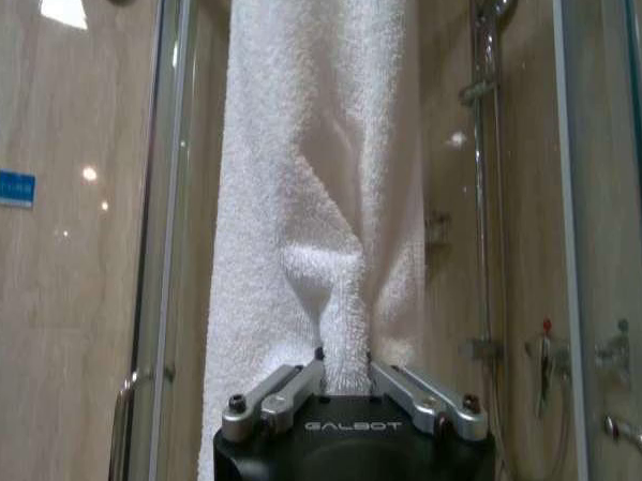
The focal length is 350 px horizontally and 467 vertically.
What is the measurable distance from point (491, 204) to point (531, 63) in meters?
0.269

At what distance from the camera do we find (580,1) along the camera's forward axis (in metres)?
0.355

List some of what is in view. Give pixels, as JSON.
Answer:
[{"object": "hanging white towel", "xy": [321, 194]}]

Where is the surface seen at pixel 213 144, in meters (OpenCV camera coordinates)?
(-0.302, -0.204, 0.984)

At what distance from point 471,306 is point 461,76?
1.700 ft

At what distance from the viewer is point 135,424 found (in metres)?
0.476

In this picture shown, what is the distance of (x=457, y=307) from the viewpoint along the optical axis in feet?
3.289

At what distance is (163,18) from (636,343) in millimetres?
697

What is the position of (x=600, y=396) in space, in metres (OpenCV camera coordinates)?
(0.251, 0.105, 0.306)

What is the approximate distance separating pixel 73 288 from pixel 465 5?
1.217 m

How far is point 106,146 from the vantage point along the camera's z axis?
0.882m

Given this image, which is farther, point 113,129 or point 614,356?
point 113,129

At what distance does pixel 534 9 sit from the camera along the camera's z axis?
33.21 inches

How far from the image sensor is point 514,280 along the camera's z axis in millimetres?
847

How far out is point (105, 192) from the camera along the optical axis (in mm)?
870

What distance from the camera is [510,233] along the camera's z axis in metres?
0.859

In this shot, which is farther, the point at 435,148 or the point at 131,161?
the point at 435,148

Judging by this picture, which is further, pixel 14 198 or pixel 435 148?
pixel 435 148
